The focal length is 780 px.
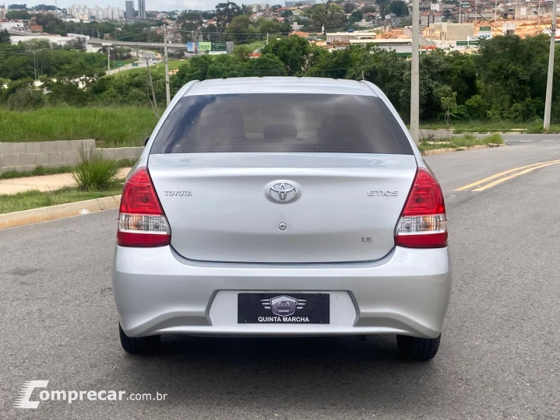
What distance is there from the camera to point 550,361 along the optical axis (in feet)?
16.0

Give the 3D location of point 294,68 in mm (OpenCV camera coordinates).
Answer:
(1410, -14221, 78188)

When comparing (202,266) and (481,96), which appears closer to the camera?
(202,266)

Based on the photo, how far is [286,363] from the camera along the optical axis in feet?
15.7

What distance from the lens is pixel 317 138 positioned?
4465mm

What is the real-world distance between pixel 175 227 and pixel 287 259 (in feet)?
1.95

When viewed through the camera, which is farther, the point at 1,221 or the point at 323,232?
the point at 1,221

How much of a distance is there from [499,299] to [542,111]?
5848cm

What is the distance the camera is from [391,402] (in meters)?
4.19

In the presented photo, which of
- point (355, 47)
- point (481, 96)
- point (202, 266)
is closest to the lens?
point (202, 266)

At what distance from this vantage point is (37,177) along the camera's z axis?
584 inches

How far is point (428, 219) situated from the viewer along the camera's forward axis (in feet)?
13.3

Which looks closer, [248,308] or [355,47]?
[248,308]

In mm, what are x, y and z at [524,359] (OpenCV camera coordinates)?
(1541, 945, 4898)

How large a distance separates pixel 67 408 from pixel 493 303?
361cm

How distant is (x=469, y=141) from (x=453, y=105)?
29.8 m

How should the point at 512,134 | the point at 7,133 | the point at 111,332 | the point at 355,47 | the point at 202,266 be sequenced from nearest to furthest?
the point at 202,266 < the point at 111,332 < the point at 7,133 < the point at 512,134 < the point at 355,47

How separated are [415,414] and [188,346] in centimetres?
168

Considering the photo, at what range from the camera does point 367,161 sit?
164 inches

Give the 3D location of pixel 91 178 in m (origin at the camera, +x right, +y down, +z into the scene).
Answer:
(-3.08, -0.52, 12.71)

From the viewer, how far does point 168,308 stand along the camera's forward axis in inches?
156

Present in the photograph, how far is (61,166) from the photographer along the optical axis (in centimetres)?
1598

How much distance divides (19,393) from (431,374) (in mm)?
2359
